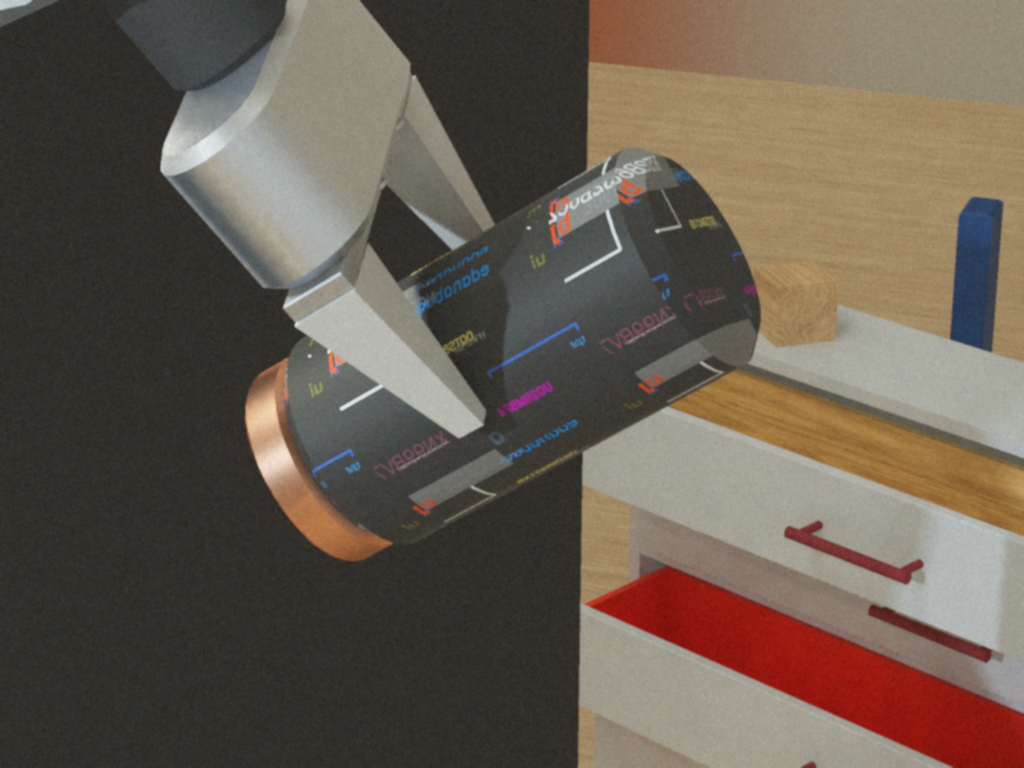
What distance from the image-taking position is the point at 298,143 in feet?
2.286

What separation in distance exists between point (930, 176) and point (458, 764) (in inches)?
144.11

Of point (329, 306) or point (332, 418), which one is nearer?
point (329, 306)

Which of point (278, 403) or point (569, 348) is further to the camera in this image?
point (278, 403)

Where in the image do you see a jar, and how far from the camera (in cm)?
[530, 344], 74.2 cm

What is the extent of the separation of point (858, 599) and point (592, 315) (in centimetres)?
172.8

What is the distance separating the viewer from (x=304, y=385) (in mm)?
777

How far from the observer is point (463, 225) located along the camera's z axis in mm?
802

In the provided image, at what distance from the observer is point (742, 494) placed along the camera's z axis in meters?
2.314

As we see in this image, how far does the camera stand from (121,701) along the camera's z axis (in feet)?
3.390

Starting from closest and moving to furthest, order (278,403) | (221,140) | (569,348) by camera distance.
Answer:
(221,140) < (569,348) < (278,403)

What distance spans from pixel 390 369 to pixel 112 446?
0.975 feet

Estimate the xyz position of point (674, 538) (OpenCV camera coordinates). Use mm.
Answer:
(157, 149, 2572)

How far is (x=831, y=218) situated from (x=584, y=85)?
10.807ft

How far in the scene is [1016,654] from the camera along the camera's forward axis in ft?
7.032

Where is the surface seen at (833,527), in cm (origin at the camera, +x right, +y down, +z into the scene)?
(27.2, 12.1, 224.8)

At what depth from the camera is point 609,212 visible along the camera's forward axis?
733 millimetres

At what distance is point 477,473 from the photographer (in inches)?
30.19
